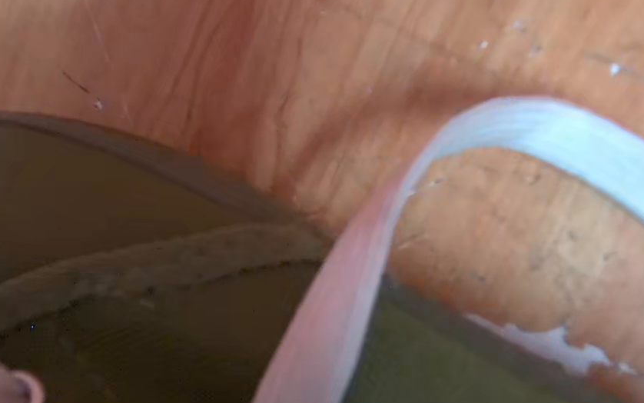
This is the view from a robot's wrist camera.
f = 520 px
Query: What's the distance to pixel <625, 128> from the camera position? Roughly is fine.
Result: 9 centimeters.
Query: Please tell me the depth of pixel <212, 128> as seen from the camera. Roughly is fine.
Result: 12 centimeters.
Query: What's the depth of pixel <635, 161> in this frame? Roughly is fine.
Result: 9 centimeters.
Query: camera to pixel <512, 65> distance pls
Roughly is fine.
Result: 10 centimeters.
Query: I want to know how far pixel <495, 269> is from the camera. Roughly is fine.
Result: 10 centimeters.
Query: How far is pixel <521, 199> from me, looking through this camera? Roughly is fine.
Result: 10 centimeters.
